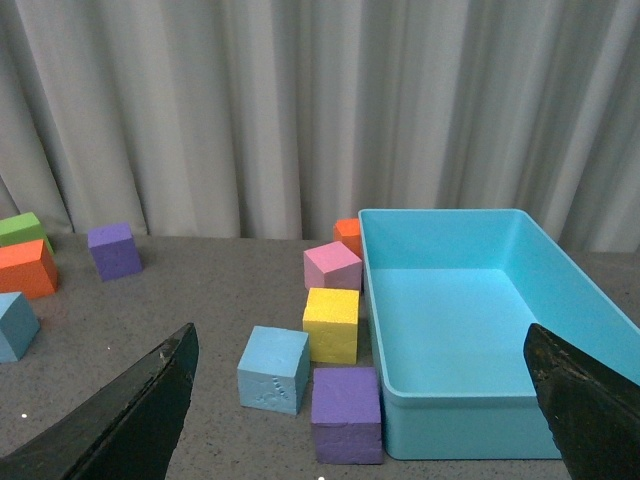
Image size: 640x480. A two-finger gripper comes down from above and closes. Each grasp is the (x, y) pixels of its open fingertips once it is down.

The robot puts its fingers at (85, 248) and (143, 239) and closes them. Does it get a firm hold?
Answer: Yes

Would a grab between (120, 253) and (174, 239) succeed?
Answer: No

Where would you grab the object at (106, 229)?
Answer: [[85, 258], [141, 243]]

